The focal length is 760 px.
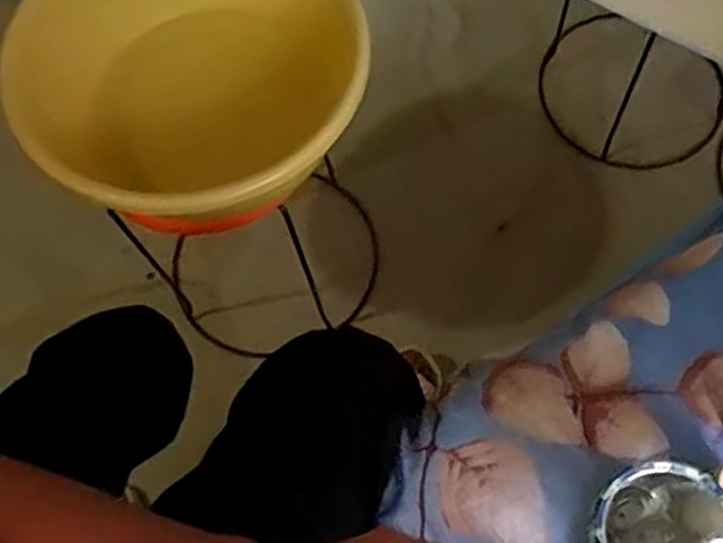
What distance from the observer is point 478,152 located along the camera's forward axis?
1.342 meters

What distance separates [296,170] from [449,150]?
64.2 cm

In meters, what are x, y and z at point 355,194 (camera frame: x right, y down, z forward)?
(-0.007, -0.136, 1.376)

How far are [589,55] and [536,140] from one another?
19.7 cm

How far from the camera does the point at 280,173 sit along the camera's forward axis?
2.499ft

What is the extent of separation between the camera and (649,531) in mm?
554

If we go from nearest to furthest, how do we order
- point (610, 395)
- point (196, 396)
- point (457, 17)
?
point (610, 395), point (196, 396), point (457, 17)

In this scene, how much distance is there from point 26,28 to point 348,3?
0.370 meters

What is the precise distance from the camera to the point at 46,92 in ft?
3.098

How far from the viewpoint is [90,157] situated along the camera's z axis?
3.134 ft

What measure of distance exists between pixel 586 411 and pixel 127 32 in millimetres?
701

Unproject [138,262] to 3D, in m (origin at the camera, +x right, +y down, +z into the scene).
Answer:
(-0.409, -0.016, 1.466)

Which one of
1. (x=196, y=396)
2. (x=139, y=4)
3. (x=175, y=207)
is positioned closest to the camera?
(x=175, y=207)

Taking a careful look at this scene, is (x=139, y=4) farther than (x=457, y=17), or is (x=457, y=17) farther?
(x=457, y=17)

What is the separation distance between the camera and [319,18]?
89.9cm

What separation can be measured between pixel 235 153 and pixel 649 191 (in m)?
0.681

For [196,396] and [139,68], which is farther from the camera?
[196,396]

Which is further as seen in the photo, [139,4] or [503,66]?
[503,66]

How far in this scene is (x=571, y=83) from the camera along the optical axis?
1.379 m

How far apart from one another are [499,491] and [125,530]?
1.009ft

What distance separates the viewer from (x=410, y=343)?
4.096 feet

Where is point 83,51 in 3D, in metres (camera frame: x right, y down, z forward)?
(-0.328, -0.261, 0.954)

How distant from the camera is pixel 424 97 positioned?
1.403 metres
